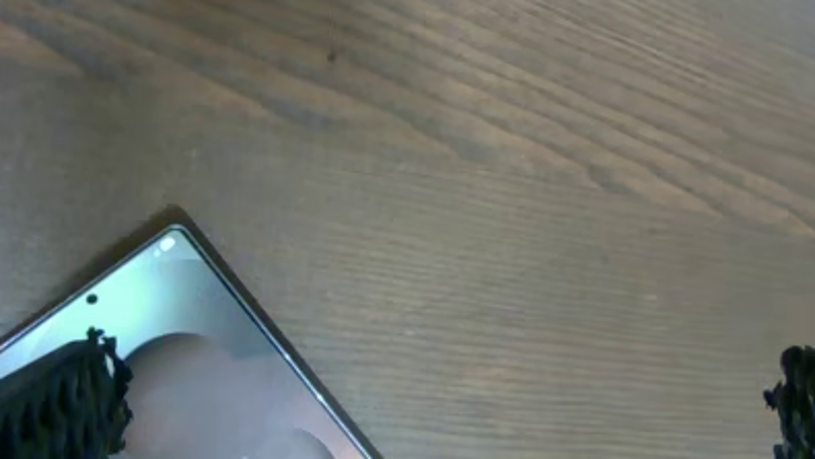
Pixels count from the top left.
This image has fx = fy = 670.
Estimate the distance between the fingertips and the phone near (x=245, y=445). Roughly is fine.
19 cm
